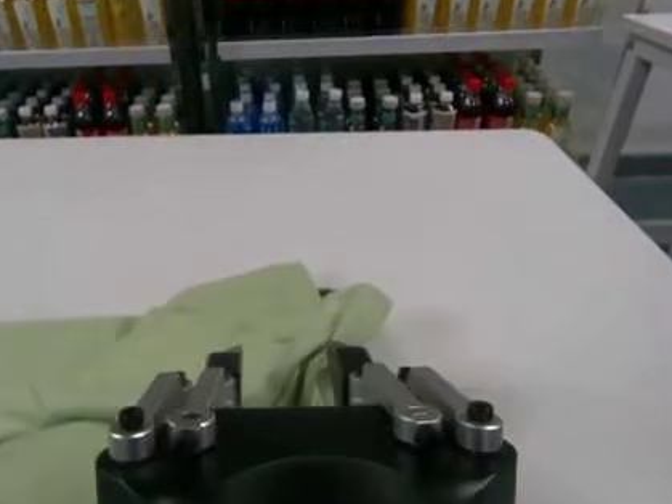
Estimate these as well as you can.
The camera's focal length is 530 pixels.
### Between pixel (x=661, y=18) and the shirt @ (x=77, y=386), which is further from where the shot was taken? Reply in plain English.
Seen from the camera, of the shirt @ (x=77, y=386) and pixel (x=661, y=18) the further one is pixel (x=661, y=18).

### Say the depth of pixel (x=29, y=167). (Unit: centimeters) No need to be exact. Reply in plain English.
The camera is separated from pixel (x=29, y=167) by 53 cm.

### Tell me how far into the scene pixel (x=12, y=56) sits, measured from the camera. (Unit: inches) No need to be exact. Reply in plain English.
Pixel (x=12, y=56) is at a depth of 45 in.

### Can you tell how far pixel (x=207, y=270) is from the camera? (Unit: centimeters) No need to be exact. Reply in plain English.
In this image, the depth of pixel (x=207, y=270) is roughly 40 cm.

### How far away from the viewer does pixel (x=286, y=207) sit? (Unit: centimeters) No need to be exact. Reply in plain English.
In this image, the depth of pixel (x=286, y=207) is roughly 48 cm.

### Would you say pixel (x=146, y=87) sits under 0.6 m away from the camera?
no

